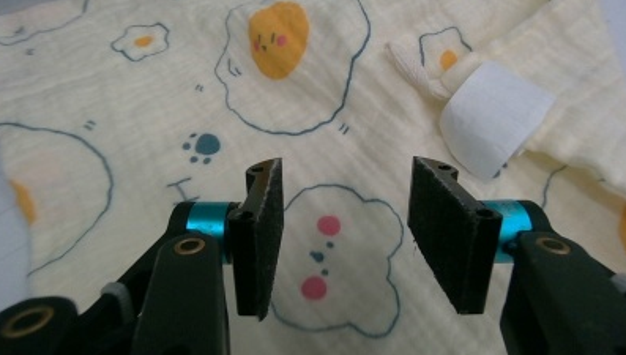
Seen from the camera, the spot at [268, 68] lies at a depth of 16.8cm.
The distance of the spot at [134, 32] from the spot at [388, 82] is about 13.9cm.
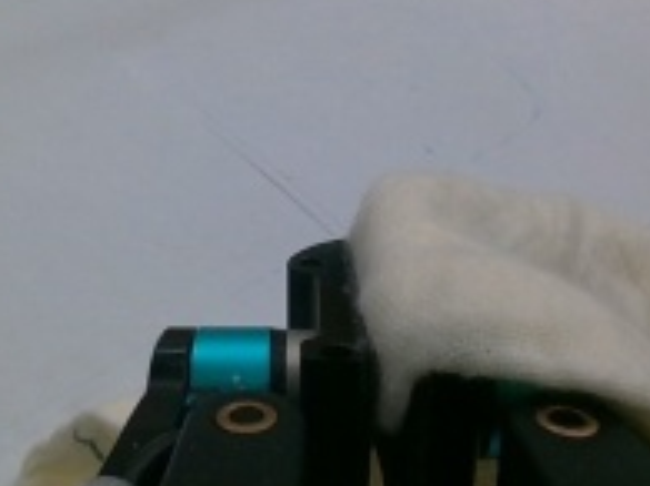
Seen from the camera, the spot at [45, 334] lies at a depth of 18.7cm.
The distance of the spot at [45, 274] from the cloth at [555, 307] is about 15.7cm.
